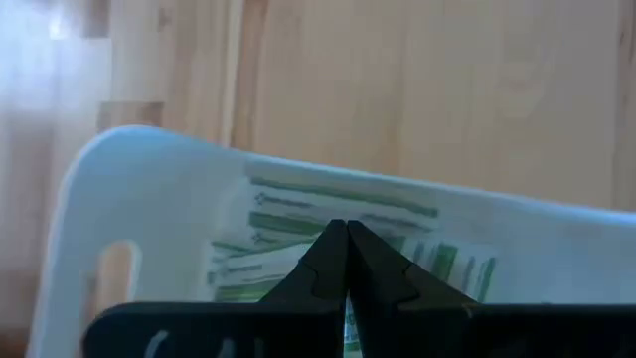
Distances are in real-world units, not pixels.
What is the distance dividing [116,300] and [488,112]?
8.87 inches

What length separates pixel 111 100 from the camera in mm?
195

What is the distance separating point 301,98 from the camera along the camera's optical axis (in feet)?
0.552

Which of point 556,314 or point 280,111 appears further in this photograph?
point 280,111

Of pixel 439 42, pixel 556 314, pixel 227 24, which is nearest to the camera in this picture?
pixel 556 314

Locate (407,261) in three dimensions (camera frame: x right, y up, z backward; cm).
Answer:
(2.1, -1.9, -7.6)

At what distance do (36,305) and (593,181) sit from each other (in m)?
0.312

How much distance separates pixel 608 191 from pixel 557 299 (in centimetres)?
5.1

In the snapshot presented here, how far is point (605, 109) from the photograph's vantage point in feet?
0.451

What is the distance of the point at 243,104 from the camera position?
17.5 cm

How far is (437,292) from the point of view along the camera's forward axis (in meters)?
0.061

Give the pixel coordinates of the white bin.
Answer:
[159, 189]

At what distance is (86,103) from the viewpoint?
199 mm

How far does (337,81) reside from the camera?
0.165m

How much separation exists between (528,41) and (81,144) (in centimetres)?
25.3

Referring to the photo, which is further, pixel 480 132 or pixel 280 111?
pixel 280 111

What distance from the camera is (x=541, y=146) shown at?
5.61 inches

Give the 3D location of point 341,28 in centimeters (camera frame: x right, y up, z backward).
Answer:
(1.1, 7.9, -16.5)
